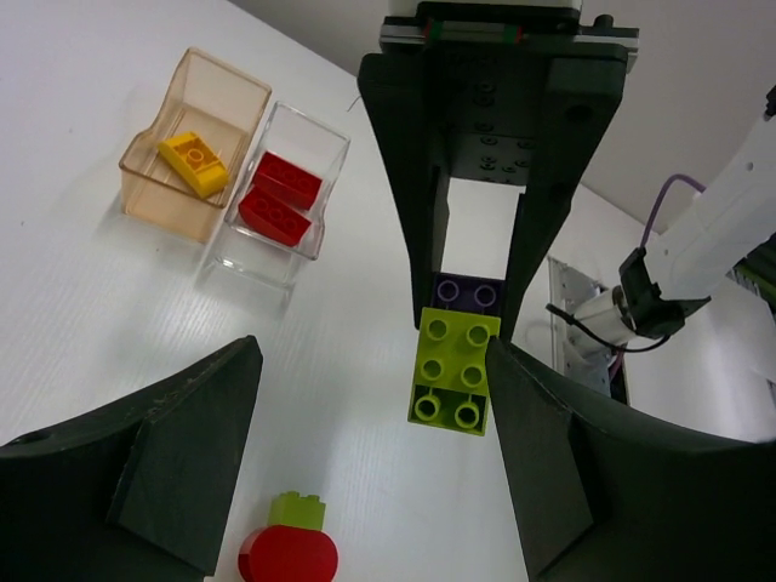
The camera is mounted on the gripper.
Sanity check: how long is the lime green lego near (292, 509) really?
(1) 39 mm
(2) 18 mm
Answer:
1
